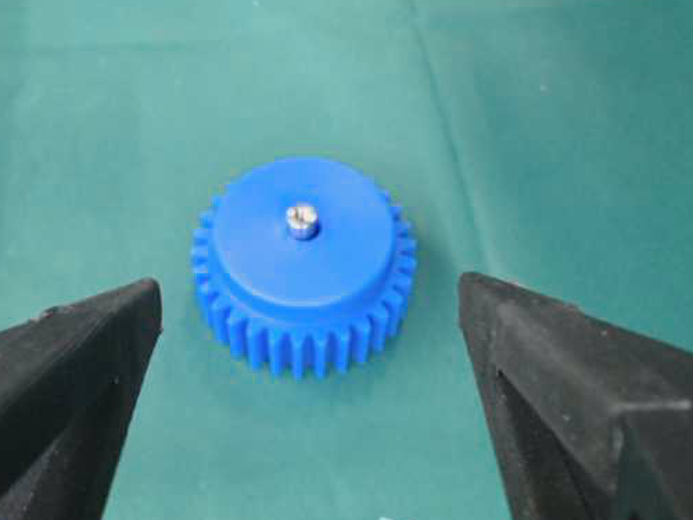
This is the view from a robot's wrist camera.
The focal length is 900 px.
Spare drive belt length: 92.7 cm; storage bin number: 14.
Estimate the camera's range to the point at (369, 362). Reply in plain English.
The range from the camera to the point at (369, 362) is 36.7 centimetres.

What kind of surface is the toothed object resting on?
It is resting on a flat green surface with faint crease-like lines.

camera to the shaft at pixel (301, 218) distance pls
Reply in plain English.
The distance between the lens and the shaft at pixel (301, 218) is 34.9 centimetres.

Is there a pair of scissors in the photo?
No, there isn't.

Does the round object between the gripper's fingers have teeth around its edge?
Yes, it has teeth all the way around its visible edge.

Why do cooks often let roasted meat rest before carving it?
Resting helps the meat hold on to its juices when it is cut.

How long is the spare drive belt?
92.7 cm

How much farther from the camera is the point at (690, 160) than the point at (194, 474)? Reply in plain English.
The point at (690, 160) sits deeper in the scene than the point at (194, 474), by 8.9 centimetres.

